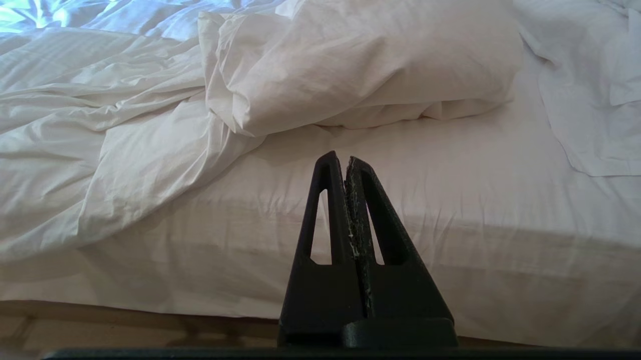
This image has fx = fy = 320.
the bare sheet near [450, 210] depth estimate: 36.7 centimeters
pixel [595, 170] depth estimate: 38.4 centimeters
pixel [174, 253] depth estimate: 42.5 centimeters
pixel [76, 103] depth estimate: 44.8 centimeters
